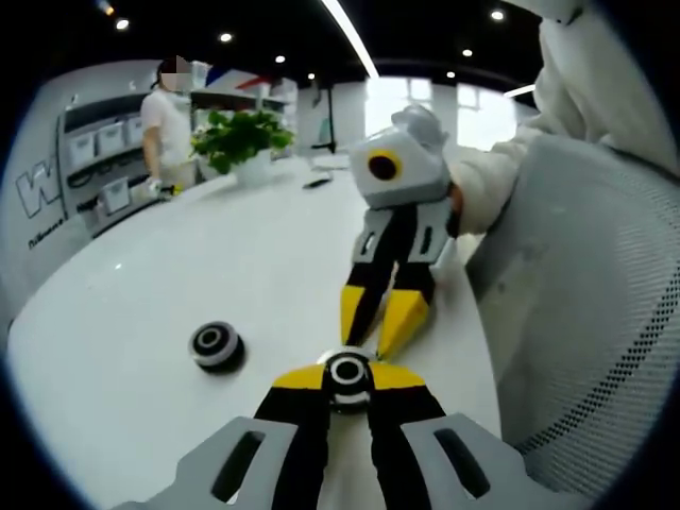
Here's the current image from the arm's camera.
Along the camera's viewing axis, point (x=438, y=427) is 5 cm out.
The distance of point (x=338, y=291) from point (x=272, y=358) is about 9 cm.
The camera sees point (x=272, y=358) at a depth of 15 cm.
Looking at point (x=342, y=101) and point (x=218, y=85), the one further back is point (x=342, y=101).
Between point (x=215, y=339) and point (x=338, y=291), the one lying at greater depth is point (x=338, y=291).
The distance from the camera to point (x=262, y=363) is 14 cm.
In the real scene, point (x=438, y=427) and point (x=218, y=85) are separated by 401 cm, point to point.
